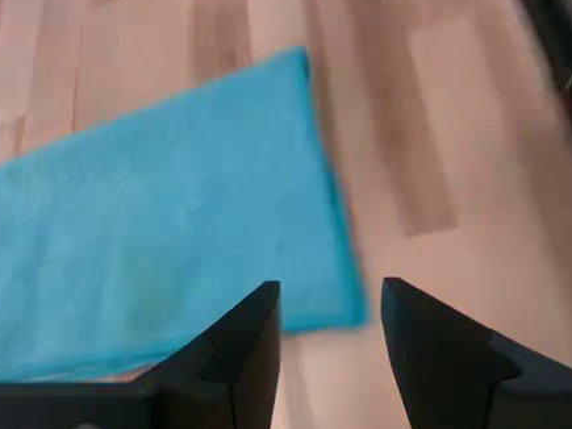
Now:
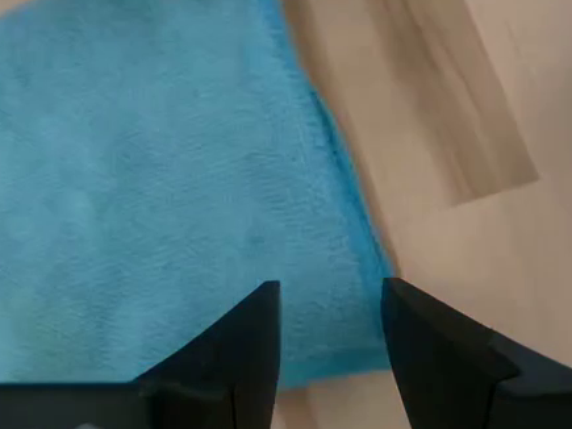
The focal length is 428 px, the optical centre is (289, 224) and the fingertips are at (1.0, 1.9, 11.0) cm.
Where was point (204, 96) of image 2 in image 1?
[264, 156]
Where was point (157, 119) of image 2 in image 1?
[235, 167]
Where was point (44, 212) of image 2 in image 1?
[162, 216]
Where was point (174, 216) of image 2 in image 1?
[236, 227]
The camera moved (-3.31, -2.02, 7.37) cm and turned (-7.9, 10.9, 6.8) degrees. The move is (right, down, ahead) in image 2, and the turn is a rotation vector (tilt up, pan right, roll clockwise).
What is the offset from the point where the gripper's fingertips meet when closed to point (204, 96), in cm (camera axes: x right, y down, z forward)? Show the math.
Match in image 1: (264, 156)
Lens distortion: small
With the camera's turn undone = (264, 156) rotated by (7.9, -10.9, -6.8) degrees = (166, 99)
Parallax in x = 166 - 204 = -38 px
Pixels from centre = 166 - 289 = -123 px
Depth = (focal length × move right - pixels from centre × move ahead) / parallax = (428 × (-3.31) - (-123) × 7.37) / (-38) = (-1416.68 - (-906.51)) / (-38) = -510.17 / (-38) = 13.4 cm
Right of the camera = (x - centre x) × depth / focal length = (204 - 289) × 13.4 / 428 = -2.7 cm
Down from the camera = (y - centre y) × depth / focal length = (96 - 224) × 13.4 / 428 = -4.0 cm
From the fingertips = (right, down, depth) - fingertips = (-2.7, -4.0, 13.4) - (1.0, 1.9, 11.0) = (-3.7, -5.9, 2.4) cm
Between the fingers? no
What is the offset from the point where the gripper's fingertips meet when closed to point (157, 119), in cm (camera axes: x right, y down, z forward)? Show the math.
Match in image 1: (235, 167)
Lens distortion: small
With the camera's turn undone = (235, 167) rotated by (7.9, -10.9, -6.8) degrees = (136, 114)
Parallax in x = 136 - 157 = -21 px
Pixels from centre = 136 - 289 = -153 px
Depth = (focal length × move right - pixels from centre × move ahead) / parallax = (428 × (-3.31) - (-153) × 7.37) / (-21) = (-1416.68 - (-1127.61)) / (-21) = -289.07 / (-21) = 13.8 cm
Right of the camera = (x - centre x) × depth / focal length = (157 - 289) × 13.8 / 428 = -4.3 cm
Down from the camera = (y - centre y) × depth / focal length = (119 - 224) × 13.8 / 428 = -3.4 cm
From the fingertips = (right, down, depth) - fingertips = (-4.3, -3.4, 13.8) - (1.0, 1.9, 11.0) = (-5.3, -5.3, 2.8) cm
Between the fingers? no
